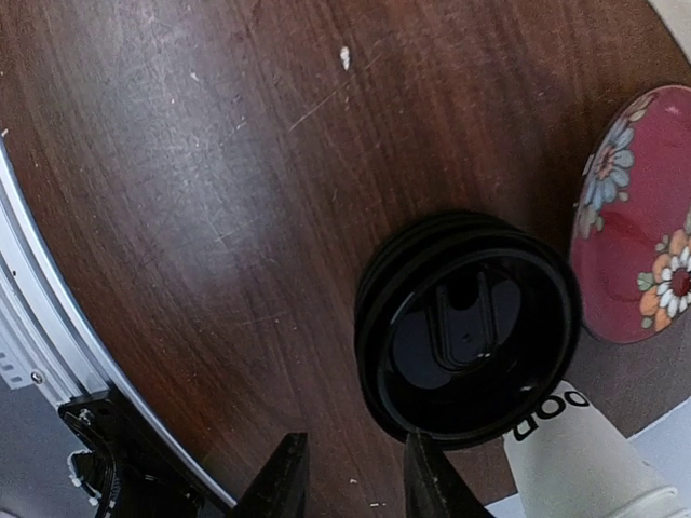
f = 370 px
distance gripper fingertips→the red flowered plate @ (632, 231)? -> ~7.4 inches
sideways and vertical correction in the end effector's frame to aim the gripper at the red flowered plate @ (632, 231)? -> right by 6.2 inches, up by 1.3 inches
